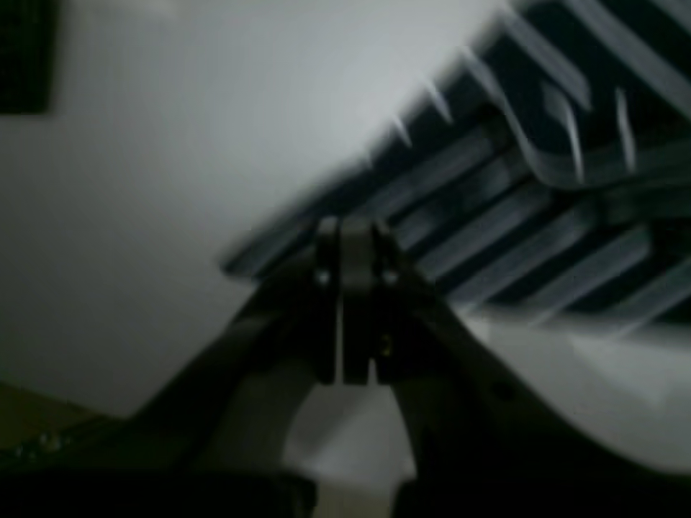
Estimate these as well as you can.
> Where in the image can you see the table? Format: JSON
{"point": [134, 180]}
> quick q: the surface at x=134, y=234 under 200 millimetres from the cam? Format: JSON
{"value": false}
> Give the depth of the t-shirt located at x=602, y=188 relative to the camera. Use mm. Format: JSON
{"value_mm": 208}
